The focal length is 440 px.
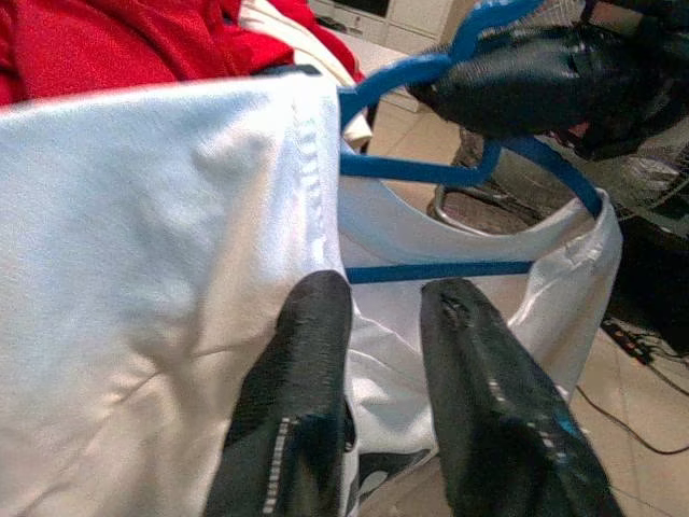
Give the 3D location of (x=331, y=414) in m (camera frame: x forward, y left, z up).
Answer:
(0.061, 0.002, -0.021)

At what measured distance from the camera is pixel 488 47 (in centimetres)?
13.2

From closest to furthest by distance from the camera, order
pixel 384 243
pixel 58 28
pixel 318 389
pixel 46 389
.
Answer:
1. pixel 318 389
2. pixel 46 389
3. pixel 384 243
4. pixel 58 28

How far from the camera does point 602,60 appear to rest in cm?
13.6

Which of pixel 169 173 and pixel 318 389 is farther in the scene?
pixel 169 173

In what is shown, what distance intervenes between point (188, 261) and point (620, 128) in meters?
0.156

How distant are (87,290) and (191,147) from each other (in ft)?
0.139

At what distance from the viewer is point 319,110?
0.363 ft

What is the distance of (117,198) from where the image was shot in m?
0.100

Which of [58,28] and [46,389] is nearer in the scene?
[46,389]

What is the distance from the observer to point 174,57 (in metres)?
0.319

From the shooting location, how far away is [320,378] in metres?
0.065

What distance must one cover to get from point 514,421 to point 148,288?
0.091 metres

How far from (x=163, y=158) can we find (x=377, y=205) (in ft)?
0.277

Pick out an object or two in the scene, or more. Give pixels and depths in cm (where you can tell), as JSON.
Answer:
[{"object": "shirt", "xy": [141, 237], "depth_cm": 10.6}, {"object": "hanger", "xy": [430, 169]}]

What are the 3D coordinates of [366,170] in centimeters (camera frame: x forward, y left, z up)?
(14.0, -0.6, 2.9)

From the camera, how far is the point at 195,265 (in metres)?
0.111

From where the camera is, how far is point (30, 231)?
0.305ft
